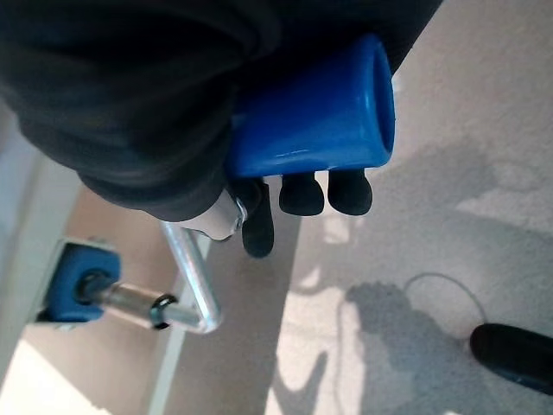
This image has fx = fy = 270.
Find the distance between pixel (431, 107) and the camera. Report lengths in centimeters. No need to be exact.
roughly 55 cm
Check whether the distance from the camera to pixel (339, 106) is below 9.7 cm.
yes
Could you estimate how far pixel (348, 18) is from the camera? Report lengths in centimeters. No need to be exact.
roughly 7 cm
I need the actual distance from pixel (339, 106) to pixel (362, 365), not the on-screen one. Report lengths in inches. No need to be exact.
roughly 20 in
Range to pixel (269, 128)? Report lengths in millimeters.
roughly 83 mm
